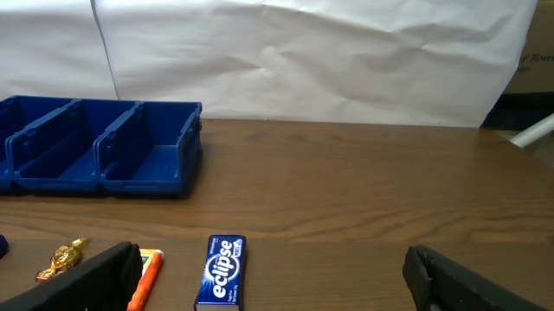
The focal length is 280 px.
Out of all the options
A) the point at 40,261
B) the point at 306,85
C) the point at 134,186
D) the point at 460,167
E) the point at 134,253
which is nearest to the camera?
the point at 134,253

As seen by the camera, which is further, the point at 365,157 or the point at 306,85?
the point at 306,85

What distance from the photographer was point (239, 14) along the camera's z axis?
49.7 cm

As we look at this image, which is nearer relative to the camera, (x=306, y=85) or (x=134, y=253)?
(x=134, y=253)

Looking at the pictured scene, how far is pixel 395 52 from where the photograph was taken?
547mm

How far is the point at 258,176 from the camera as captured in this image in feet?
1.417

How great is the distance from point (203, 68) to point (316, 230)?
381 mm

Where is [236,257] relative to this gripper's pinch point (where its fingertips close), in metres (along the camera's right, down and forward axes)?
(-0.037, 0.064, 0.170)

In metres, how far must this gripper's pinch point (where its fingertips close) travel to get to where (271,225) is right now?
0.251

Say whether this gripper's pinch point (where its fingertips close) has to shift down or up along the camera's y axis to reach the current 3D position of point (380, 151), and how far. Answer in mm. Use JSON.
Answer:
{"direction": "up", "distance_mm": 43}

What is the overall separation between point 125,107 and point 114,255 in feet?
1.429

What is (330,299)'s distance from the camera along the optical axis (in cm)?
26.4

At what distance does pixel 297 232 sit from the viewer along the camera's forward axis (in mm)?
336

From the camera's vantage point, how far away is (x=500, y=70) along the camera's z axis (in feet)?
1.883

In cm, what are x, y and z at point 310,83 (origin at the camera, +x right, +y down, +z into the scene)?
(7.0, -15.1, 57.1)

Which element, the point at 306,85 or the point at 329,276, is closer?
the point at 329,276

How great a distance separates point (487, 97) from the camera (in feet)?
1.988

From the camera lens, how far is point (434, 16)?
20.26 inches

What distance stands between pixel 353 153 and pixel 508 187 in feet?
0.800

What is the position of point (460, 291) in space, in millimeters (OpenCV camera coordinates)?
(48, 34, 72)

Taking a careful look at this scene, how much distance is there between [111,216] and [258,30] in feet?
1.269

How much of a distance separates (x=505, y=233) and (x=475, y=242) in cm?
5.3

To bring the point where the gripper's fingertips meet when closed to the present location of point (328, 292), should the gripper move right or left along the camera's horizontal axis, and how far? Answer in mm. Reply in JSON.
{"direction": "right", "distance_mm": 50}

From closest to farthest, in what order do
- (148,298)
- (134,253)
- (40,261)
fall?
(134,253) < (148,298) < (40,261)

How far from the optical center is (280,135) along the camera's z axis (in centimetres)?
56.1

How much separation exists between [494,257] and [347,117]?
372 mm

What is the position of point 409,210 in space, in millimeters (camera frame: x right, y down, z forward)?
(181, 71, 383)
